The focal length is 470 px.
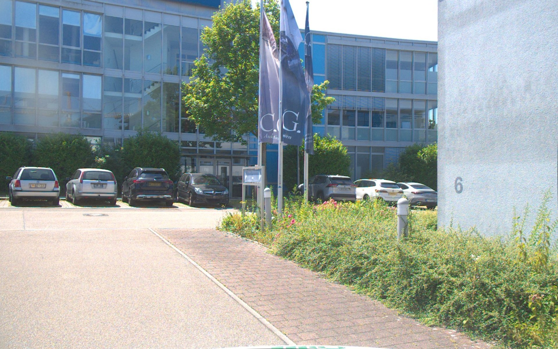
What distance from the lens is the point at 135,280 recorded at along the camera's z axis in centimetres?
656

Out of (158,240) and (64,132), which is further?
(64,132)

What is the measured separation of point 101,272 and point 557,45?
924cm

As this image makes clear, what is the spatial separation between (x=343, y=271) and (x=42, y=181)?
15323 mm

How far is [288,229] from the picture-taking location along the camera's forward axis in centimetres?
970

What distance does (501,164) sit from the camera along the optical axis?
34.6 feet

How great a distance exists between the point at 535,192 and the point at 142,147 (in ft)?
69.7

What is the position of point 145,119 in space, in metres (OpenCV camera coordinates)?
(-9.40, -3.34, 31.88)

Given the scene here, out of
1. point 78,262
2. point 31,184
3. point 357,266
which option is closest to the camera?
point 357,266

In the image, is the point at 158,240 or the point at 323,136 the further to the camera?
the point at 323,136

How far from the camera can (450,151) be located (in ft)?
39.6

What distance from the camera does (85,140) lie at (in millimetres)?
24889

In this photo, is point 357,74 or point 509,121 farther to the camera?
point 357,74

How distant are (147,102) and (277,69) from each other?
819 inches

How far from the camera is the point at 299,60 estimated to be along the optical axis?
462 inches

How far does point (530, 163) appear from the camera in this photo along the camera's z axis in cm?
979

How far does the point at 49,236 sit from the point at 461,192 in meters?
9.80

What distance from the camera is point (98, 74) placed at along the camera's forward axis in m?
28.8

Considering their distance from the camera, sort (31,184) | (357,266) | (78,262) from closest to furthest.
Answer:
(357,266) < (78,262) < (31,184)

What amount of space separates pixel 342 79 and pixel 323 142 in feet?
21.0

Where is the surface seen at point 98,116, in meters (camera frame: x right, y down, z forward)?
(-11.45, -3.26, 28.99)

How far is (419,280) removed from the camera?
5473mm

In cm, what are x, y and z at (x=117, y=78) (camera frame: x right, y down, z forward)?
(-1042, -555, 2947)
